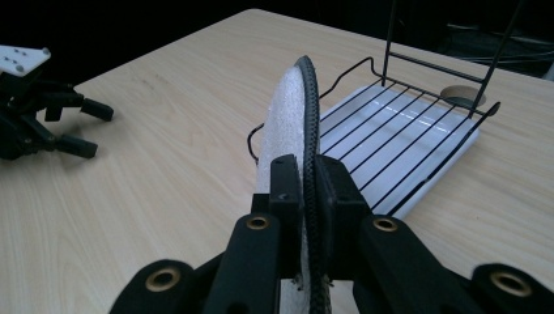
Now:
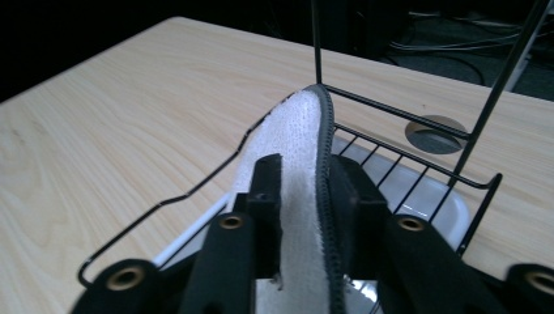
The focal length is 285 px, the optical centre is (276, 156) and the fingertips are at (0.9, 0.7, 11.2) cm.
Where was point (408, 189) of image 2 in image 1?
[440, 118]
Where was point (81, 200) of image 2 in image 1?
[208, 122]
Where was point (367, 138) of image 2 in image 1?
[416, 88]
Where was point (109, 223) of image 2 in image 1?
[232, 135]
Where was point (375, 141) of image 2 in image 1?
[421, 90]
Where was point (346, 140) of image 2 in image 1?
[401, 90]
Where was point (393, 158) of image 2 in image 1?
[433, 100]
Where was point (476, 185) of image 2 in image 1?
[483, 113]
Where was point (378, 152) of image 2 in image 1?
[422, 99]
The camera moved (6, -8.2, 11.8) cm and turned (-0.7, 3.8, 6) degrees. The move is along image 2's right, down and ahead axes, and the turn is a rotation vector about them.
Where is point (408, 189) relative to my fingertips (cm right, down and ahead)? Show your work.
Match in image 1: (440, 118)
Lens distortion: small
Corrected for the turn = (440, 118) rotated by (0.7, -3.8, -6) degrees = (411, 100)
Disparity in y = 100 - 189 = -89 px
Pixels from centre = 100 - 156 = -56 px
Depth = (focal length · move down - pixels from centre · move ahead) / disparity = (285 · (-8.2) - (-56) · 11.8) / (-89) = (-2337 - (-660.8)) / (-89) = -1676.2 / (-89) = 18.8 cm
Right of the camera = (x - centre x) · depth / focal length = (408 - 276) · 18.8 / 285 = 8.7 cm
Down from the camera = (y - centre y) · depth / focal length = (189 - 156) · 18.8 / 285 = 2.2 cm
Offset = (right, down, depth) - fingertips = (8.7, 2.2, 18.8) - (0.9, 0.7, 11.2) = (7.8, 1.5, 7.6) cm
Between the fingers? no
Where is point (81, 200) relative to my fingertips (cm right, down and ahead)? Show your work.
Match in image 1: (208, 122)
Lens distortion: small
Corrected for the turn = (208, 122) rotated by (0.7, -3.8, -6) degrees = (184, 126)
Disparity in x = 184 - 81 = 103 px
Pixels from centre = 184 - 276 = -92 px
Depth = (focal length · move right - pixels from centre · move ahead) / disparity = (285 · 6 - (-92) · 11.8) / 103 = (1710 - (-1085.6)) / 103 = 2795.6 / 103 = 27.1 cm
Right of the camera ≈ -18.7 cm
Down from the camera ≈ 4.2 cm
Offset = (right, down, depth) - fingertips = (-18.7, 4.2, 27.1) - (0.9, 0.7, 11.2) = (-19.6, 3.5, 15.9) cm
Between the fingers? no
